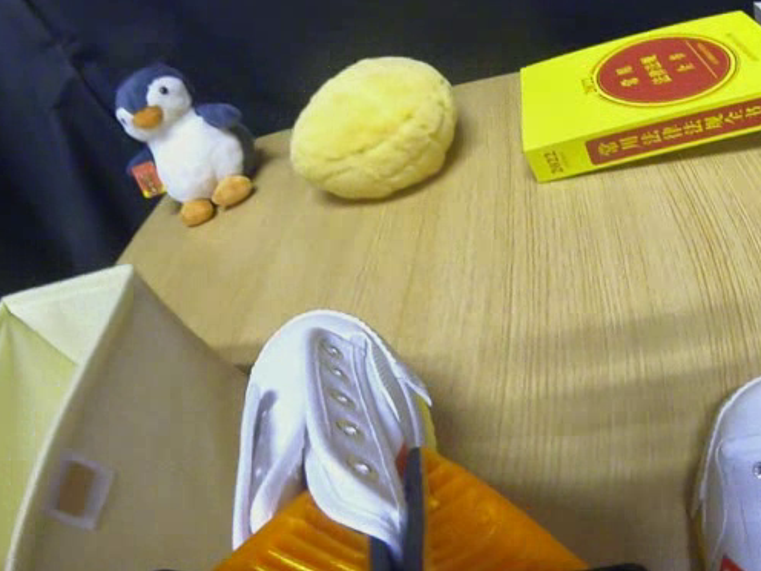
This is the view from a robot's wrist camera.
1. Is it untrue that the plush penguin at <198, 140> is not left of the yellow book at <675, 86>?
Yes
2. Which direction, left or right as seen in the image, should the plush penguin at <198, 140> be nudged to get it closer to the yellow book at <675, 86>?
Right
